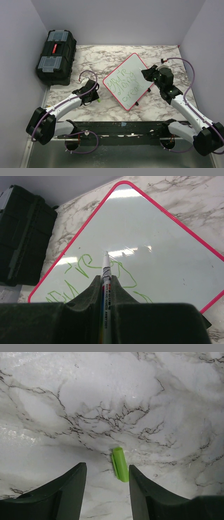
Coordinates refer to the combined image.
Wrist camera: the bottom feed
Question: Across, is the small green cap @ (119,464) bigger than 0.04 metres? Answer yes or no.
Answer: No

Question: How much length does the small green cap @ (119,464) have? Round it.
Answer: ~0.04 metres

